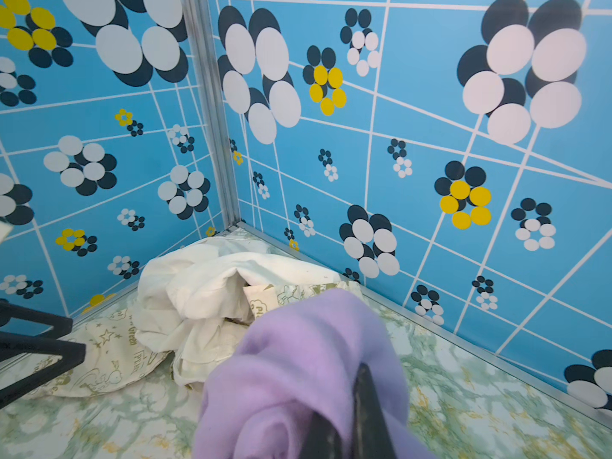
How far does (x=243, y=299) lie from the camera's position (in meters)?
0.473

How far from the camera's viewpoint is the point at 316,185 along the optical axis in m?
0.676

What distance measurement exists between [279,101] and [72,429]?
2.082 feet

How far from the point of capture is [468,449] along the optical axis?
1.375 feet

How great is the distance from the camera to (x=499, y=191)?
428 mm

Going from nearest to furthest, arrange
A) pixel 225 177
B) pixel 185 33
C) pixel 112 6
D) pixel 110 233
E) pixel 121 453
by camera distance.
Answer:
1. pixel 121 453
2. pixel 112 6
3. pixel 185 33
4. pixel 110 233
5. pixel 225 177

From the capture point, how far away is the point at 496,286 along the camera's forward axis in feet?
1.636

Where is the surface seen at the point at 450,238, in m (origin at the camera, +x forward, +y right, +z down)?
(0.518, 0.276, 0.016)

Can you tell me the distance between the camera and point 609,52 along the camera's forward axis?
0.947 feet

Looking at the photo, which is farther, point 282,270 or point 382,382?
point 282,270

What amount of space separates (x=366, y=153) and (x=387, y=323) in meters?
0.335

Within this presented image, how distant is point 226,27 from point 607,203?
754 millimetres

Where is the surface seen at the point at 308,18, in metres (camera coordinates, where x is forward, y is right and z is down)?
(0.508, 0.007, -0.360)

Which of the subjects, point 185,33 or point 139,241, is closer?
point 185,33

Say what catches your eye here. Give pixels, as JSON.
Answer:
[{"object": "cloth", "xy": [293, 369]}]

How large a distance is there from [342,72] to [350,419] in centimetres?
54.4

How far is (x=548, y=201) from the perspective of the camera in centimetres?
39.0

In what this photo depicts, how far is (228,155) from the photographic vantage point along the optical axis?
0.827 m
